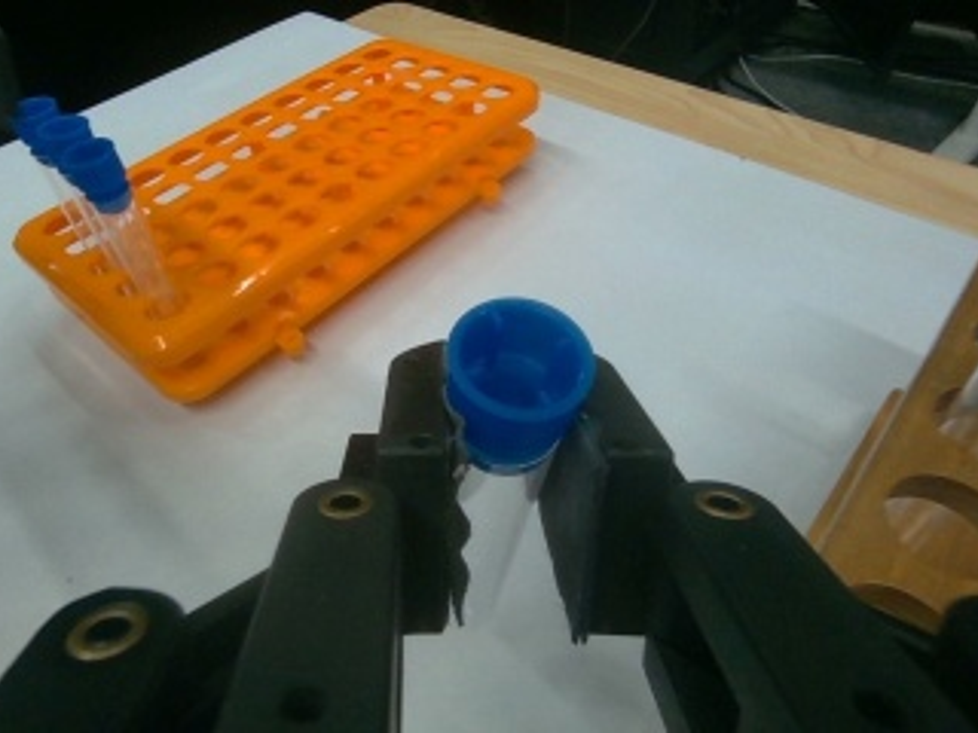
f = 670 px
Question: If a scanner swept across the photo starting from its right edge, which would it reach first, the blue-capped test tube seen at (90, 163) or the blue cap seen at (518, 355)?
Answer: the blue cap

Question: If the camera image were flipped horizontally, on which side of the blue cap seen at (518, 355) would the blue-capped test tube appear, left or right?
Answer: right

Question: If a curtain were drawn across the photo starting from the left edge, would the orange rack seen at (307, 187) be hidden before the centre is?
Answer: yes

